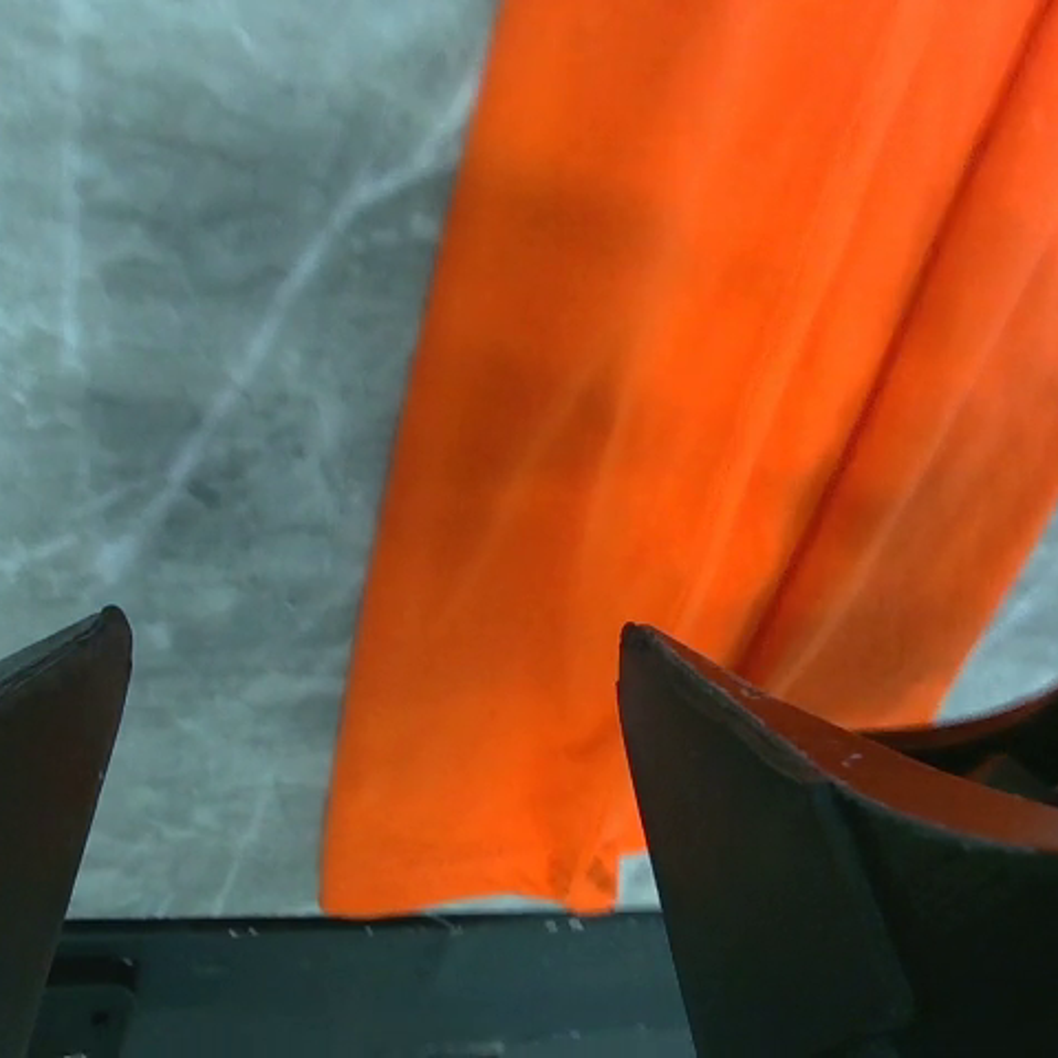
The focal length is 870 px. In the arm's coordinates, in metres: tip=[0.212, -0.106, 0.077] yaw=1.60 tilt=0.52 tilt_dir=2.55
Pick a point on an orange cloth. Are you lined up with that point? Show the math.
Orange cloth: at (763, 384)
Where the gripper would land: (291, 482)
Error right in the picture ≈ 0.128 m
Error up in the picture ≈ 0.015 m
Picture right, in the arm's axes = (cos(yaw), sin(yaw)) = (cos(1.60), sin(1.60)) = (-0.029, 1.000)
Picture up, in the arm's axes = (-sin(yaw), cos(yaw)) = (-1.000, -0.029)
Move = error right * picture right + error up * picture up = 0.128 * (-0.029, 1.000) + 0.015 * (-1.000, -0.029) = (-0.019, 0.128) m
Target = tip + move = (0.212, -0.106) + (-0.019, 0.128) = (0.193, 0.022) m
Length of the move = sqrt((-0.019)^2 + 0.128^2) = 0.129 m
Lined up (within 0.02 m)? 0.129 >= 0.02, so no
